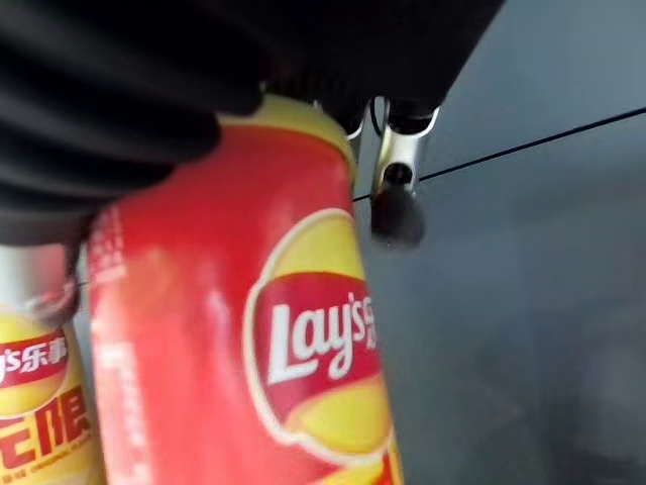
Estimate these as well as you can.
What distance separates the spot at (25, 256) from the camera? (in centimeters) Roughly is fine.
6 cm.
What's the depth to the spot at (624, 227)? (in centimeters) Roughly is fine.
20 cm.
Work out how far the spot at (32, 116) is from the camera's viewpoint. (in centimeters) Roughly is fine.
4 cm.
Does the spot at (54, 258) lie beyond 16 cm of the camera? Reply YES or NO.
NO.
